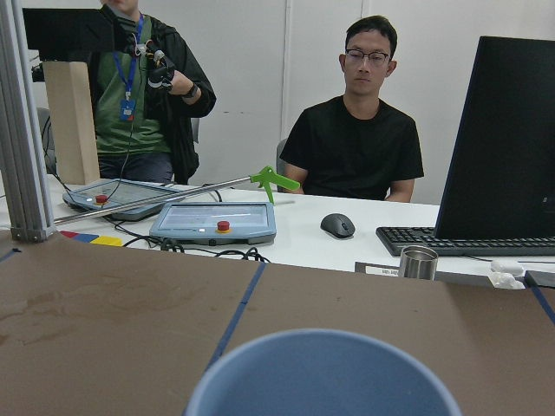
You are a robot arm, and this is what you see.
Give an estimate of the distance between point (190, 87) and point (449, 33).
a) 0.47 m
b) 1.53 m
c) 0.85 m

b

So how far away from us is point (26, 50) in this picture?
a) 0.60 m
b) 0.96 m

a

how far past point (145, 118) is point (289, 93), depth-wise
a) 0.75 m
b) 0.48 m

a

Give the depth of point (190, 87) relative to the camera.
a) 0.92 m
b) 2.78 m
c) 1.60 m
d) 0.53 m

c

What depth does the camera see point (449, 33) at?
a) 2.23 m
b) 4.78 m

a

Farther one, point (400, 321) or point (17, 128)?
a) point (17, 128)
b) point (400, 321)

a

